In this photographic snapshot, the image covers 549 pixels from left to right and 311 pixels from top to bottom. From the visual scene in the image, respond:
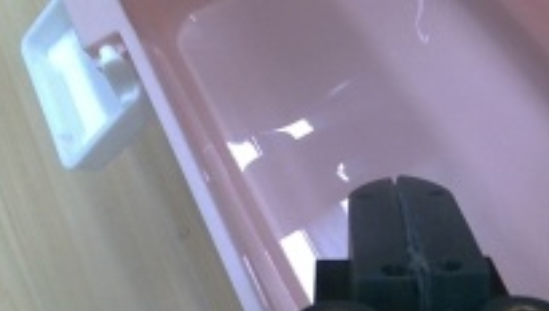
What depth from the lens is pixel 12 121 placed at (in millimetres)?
291

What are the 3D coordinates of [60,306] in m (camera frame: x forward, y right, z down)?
(0.241, -0.085, 0.061)

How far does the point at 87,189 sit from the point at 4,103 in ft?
0.23

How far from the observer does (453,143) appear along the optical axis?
23.5 cm

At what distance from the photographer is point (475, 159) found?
23.0 centimetres

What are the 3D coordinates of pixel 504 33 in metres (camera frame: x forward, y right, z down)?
(0.256, 0.104, -0.055)

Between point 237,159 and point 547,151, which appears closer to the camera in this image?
point 547,151

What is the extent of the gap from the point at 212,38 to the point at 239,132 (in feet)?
0.18

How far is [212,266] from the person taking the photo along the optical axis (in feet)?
0.78

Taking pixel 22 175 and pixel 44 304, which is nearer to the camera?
pixel 44 304

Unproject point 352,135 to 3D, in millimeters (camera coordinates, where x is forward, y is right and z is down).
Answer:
(247, 33, -8)

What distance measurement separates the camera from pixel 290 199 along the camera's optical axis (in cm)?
23.9

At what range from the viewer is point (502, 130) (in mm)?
234

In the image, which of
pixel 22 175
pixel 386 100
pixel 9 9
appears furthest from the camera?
pixel 9 9

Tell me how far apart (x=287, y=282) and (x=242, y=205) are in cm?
3.8

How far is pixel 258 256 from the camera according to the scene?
0.23m

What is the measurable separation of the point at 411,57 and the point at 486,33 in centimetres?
3.6

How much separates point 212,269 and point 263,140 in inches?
2.32

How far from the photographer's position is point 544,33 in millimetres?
248

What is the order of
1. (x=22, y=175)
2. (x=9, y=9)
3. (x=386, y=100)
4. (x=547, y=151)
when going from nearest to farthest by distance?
(x=547, y=151) < (x=386, y=100) < (x=22, y=175) < (x=9, y=9)

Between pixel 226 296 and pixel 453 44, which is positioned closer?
pixel 226 296

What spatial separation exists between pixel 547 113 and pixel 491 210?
0.05 meters

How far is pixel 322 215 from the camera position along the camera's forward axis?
23.3 centimetres
